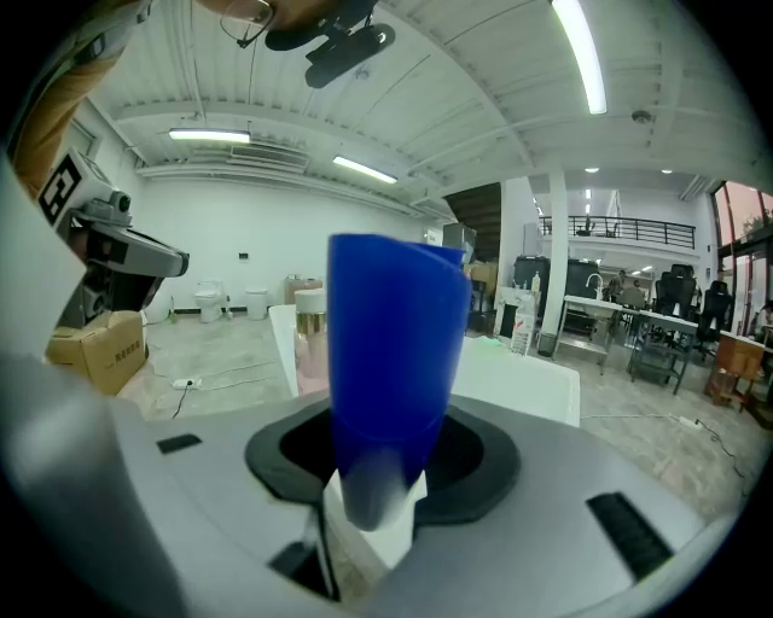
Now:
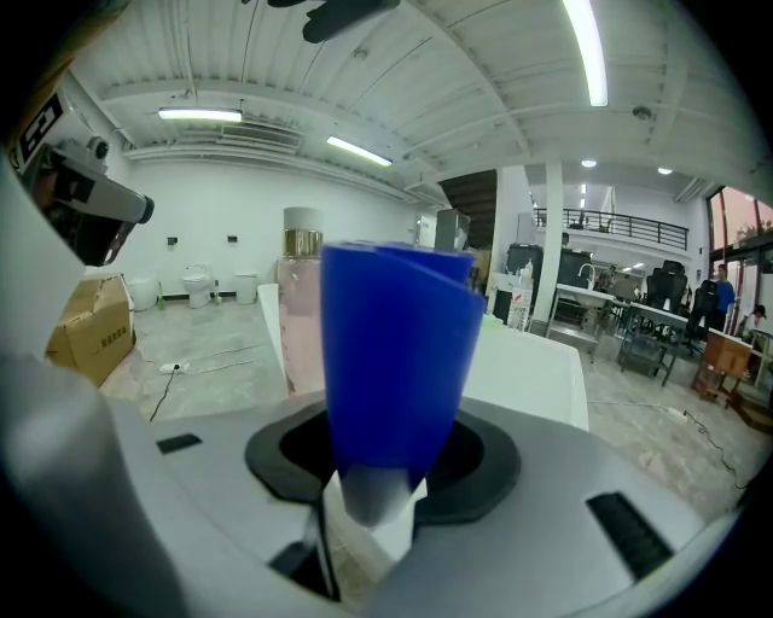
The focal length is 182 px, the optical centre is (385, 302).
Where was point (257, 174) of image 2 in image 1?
[267, 193]
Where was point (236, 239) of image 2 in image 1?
[247, 256]
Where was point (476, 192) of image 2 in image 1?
[481, 205]
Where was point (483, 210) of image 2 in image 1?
[489, 223]
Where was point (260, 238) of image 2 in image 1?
[270, 255]
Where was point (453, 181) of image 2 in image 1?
[458, 195]
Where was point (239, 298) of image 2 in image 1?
[250, 314]
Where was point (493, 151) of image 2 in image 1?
[496, 164]
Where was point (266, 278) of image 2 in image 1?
[276, 295]
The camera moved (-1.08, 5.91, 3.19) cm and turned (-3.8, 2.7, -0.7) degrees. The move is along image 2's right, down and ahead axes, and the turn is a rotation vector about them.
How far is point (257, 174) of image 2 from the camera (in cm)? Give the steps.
Same point in image 1: (267, 193)
Lens distortion: too large to triangulate
Estimated depth ≈ 258.5 cm
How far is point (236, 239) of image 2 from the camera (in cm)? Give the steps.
Same point in image 1: (247, 256)
Lens distortion: too large to triangulate
Estimated depth ≈ 268.9 cm
